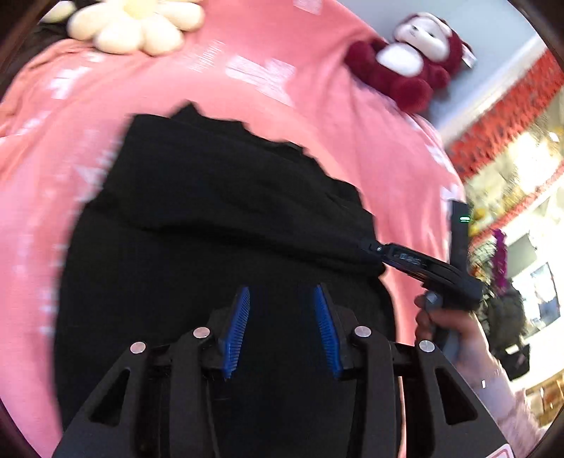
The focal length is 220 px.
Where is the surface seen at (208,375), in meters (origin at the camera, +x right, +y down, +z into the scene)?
(-0.026, 0.049, 0.062)

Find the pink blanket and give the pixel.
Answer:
(60, 169)

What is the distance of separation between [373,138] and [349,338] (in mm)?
634

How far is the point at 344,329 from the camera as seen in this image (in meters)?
0.081

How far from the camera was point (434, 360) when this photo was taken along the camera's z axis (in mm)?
54

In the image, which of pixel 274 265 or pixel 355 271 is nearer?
pixel 274 265

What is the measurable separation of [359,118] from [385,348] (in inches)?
28.38

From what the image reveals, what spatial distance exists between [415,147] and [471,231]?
47.2cm

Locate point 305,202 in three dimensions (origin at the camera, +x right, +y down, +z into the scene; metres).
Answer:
(0.025, -0.039, 0.250)

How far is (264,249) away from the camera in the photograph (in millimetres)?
213

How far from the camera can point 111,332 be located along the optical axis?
0.339 ft

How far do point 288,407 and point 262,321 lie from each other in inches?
3.21

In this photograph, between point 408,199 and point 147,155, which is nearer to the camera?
point 147,155

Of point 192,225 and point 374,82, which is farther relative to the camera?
point 374,82

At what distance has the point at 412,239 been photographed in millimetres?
454

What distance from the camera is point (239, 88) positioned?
1.398ft

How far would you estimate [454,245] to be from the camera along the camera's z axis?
6.87 inches

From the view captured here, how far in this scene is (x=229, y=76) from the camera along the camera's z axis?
0.465 m
